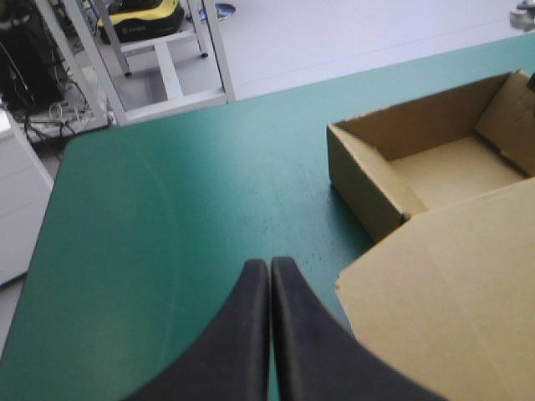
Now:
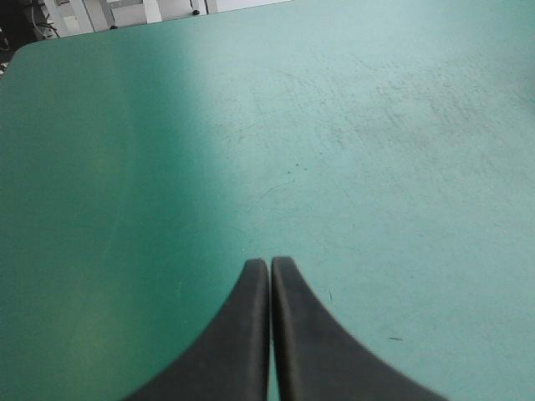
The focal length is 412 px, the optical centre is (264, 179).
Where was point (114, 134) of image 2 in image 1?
[160, 228]
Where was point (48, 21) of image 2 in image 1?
[68, 73]
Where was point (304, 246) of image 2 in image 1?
hidden
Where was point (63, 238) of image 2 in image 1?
[131, 328]
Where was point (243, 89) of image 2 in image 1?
[264, 181]
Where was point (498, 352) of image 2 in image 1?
out of view
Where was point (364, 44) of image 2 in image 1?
hidden
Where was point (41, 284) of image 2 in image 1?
[119, 370]
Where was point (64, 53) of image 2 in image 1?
[110, 147]
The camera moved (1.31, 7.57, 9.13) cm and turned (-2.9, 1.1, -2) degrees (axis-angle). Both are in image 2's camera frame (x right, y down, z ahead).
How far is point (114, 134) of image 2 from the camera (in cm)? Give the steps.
Match in image 1: (160, 228)
Lens distortion: small
Corrected for the turn = (160, 228) rotated by (2.9, -1.1, 2) degrees = (151, 203)
Disparity in y = 203 - 134 = 69 px
Pixels from centre = 203 - 179 = 24 px
Depth = (focal length * move down - pixels from centre * move ahead) / disparity = (412 * 7.57 - 24 * 9.13) / 69 = (3118.84 - 219.12) / 69 = 2899.72 / 69 = 42.0 cm
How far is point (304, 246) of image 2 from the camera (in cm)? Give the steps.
Match in image 1: hidden, so can't triangulate
Depth by eye ~ 30.7 cm
